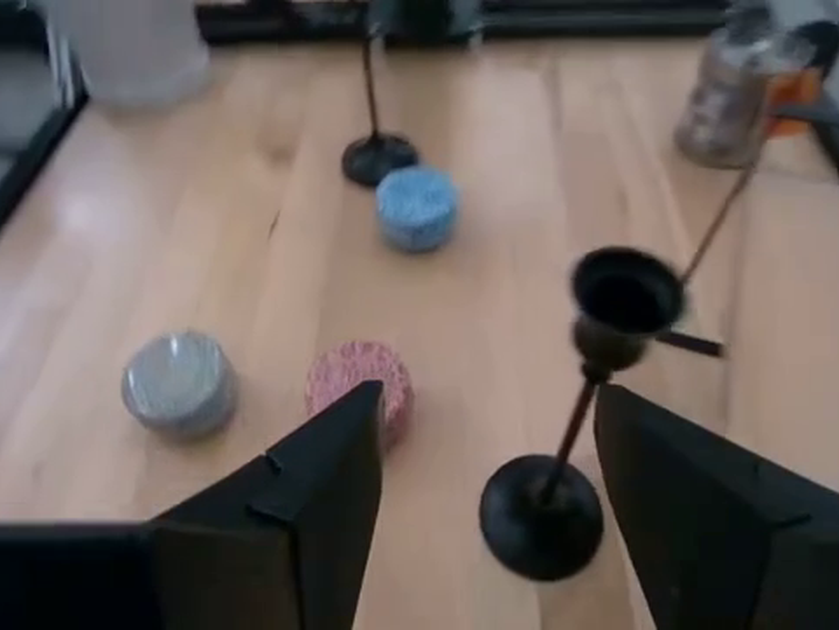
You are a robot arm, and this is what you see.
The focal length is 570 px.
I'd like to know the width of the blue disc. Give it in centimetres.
5.8
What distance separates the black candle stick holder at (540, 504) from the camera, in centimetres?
31.0
